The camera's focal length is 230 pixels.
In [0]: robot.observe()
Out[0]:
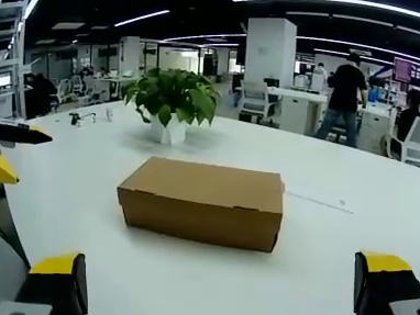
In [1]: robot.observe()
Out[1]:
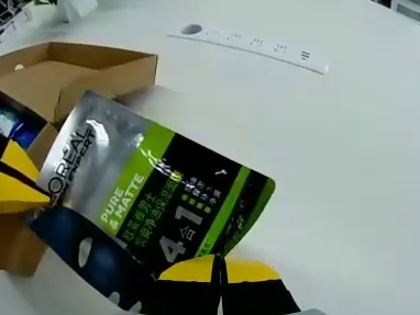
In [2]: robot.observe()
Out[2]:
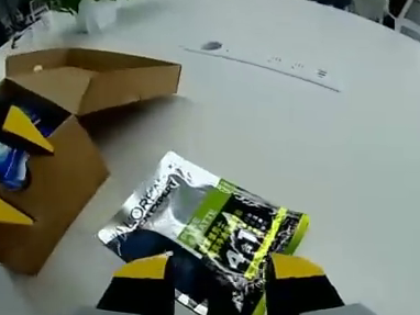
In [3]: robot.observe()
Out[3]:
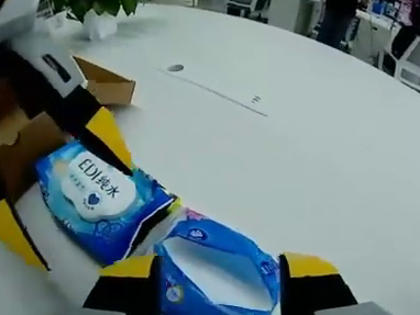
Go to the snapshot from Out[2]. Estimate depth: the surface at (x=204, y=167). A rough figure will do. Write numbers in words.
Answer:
Two hundred forty-one millimetres
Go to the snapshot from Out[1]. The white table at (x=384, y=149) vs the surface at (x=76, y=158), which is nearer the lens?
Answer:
The surface at (x=76, y=158)
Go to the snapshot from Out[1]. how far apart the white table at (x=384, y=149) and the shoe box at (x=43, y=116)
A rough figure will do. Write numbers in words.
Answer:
Three hundred seventy-nine millimetres
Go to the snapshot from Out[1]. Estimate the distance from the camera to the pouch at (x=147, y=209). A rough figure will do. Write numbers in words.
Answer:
One hundred thirty-eight millimetres
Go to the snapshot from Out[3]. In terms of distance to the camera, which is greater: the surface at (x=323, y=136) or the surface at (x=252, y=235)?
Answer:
The surface at (x=323, y=136)
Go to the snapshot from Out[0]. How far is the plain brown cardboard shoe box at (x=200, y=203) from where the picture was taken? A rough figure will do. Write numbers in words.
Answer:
Three hundred seventy-four millimetres
